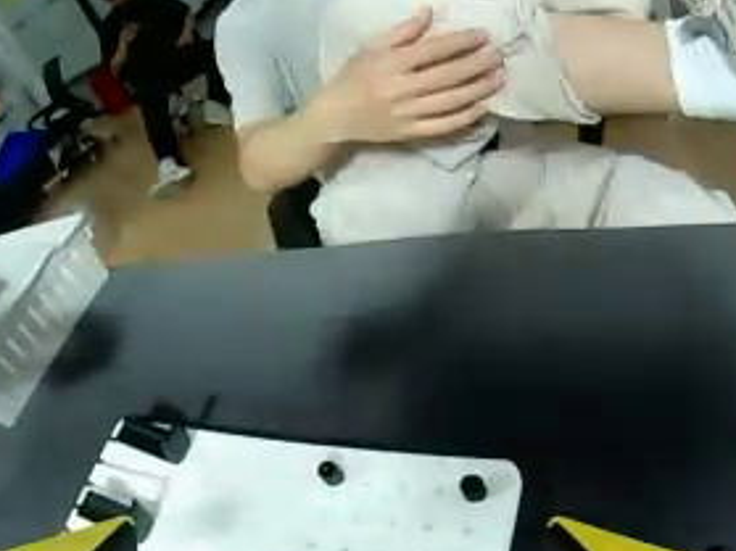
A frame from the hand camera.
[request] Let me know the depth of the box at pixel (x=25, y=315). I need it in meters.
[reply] 0.480 meters
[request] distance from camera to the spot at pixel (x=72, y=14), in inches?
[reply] 148.1 inches
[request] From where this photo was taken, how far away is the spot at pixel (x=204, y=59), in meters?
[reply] 2.807 meters
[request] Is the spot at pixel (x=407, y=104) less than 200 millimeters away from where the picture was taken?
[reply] no
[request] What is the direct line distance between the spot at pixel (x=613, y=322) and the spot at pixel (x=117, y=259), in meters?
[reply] 2.305 meters
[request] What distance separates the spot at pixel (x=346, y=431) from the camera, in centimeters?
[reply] 32.1 centimeters
